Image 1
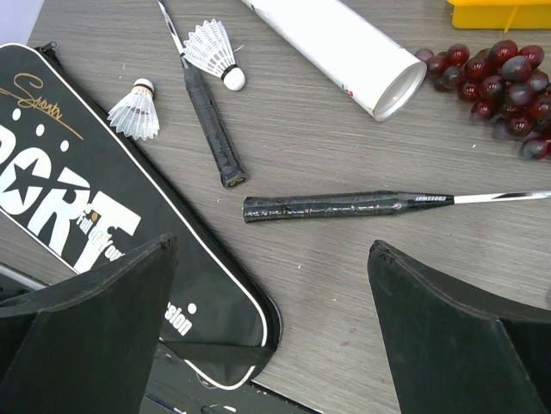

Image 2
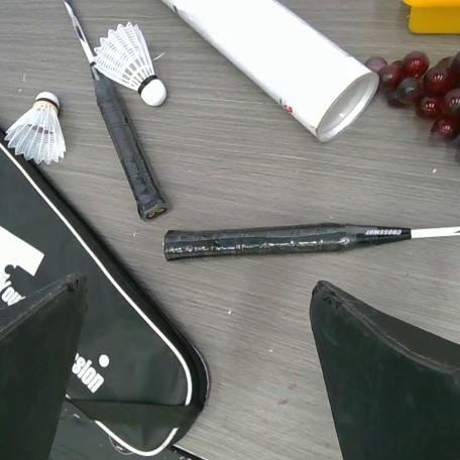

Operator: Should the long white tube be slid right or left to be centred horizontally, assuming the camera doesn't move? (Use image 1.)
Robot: left
